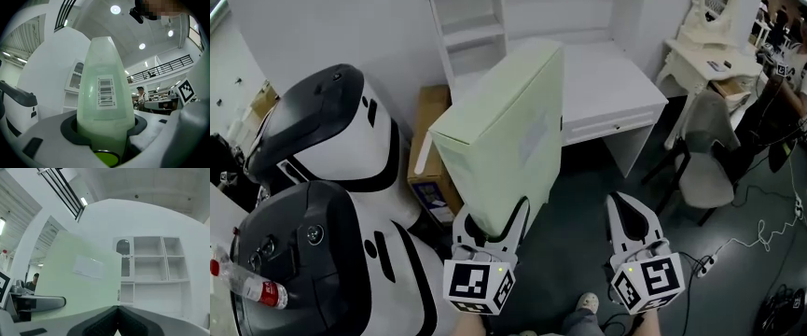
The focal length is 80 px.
(1) the depth at the surface at (105,313)? (in millimetres)
Solution: 80
(2) Between the surface at (105,313) and the surface at (139,258), how far is it? (in millimetres)
Solution: 1039
(3) From where this photo was taken, how far away is the surface at (125,299)? (in millimetres)
Solution: 967
(4) Distance between the surface at (98,205) and the surface at (125,299) please
(in millimetres)
Solution: 2646
(5) Say whether the surface at (106,202) is located less than 950 millimetres from the camera that shot this. Return a boolean.
Solution: False
(6) Estimate the camera's range to the surface at (139,258). (in millimetres)
Solution: 1012
(7) Tell me by how much the surface at (98,205) is farther from the camera than the surface at (168,239). (in millimetres)
Solution: 1464
(8) Find the depth of the surface at (156,232). (in millimetres)
Solution: 1326
